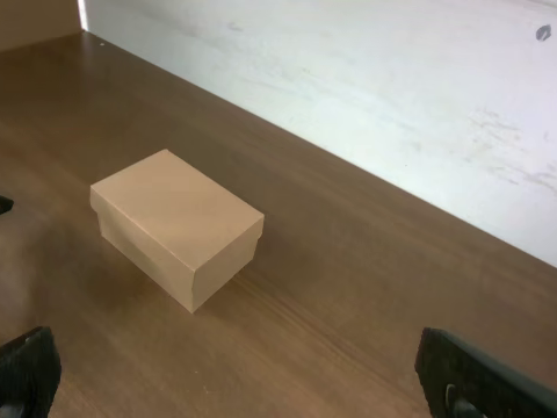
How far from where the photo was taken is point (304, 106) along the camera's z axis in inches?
32.39

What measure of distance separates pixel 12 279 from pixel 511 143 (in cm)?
78.8

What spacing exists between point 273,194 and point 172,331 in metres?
0.32

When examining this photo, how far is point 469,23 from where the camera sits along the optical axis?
603 mm

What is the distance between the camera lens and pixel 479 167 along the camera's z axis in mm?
705

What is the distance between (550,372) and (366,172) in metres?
0.45

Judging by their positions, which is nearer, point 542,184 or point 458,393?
point 458,393

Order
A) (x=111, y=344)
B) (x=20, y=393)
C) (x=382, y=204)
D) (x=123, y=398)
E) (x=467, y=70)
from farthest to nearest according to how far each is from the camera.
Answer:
(x=382, y=204)
(x=467, y=70)
(x=111, y=344)
(x=123, y=398)
(x=20, y=393)

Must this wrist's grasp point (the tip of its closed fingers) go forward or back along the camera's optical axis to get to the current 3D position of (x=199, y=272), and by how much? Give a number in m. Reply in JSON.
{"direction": "forward", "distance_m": 0.339}

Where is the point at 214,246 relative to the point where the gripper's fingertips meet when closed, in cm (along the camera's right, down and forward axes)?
(-6.9, 1.1, 35.9)

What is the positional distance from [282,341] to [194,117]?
54.9 centimetres

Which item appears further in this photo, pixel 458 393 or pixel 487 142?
pixel 487 142

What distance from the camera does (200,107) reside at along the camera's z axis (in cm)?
87.8

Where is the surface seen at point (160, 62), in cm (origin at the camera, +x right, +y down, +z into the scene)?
(-31.4, -39.1, 97.3)

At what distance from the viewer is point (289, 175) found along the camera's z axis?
29.81 inches

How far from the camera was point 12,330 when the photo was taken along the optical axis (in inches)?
16.60

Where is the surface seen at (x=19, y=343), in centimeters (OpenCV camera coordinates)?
(-5.5, 2.9, 7.5)

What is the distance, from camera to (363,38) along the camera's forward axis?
2.266 ft

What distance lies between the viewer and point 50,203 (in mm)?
571

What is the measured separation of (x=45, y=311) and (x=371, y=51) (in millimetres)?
666

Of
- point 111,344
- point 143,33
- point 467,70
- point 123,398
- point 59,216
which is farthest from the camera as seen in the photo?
point 143,33

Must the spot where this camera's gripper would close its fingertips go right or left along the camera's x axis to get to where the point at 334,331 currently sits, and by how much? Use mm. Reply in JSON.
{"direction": "right", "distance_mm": 85}

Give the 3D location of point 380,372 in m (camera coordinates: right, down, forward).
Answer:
(0.129, 0.210, 0.498)

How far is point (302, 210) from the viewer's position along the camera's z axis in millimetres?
690

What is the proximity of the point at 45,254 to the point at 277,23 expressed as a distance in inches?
23.76

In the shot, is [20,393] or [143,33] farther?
[143,33]

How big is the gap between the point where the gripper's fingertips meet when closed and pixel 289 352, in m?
0.42
